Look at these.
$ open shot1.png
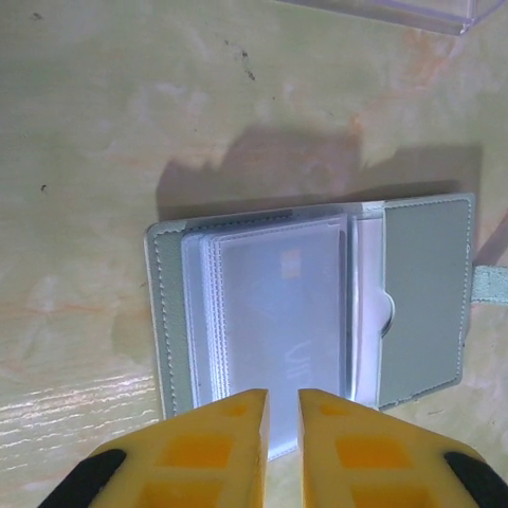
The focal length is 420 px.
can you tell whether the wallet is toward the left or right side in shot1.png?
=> Right
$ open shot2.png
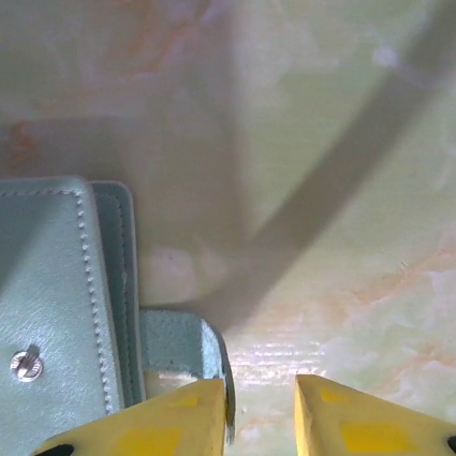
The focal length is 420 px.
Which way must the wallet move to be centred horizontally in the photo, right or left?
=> Right
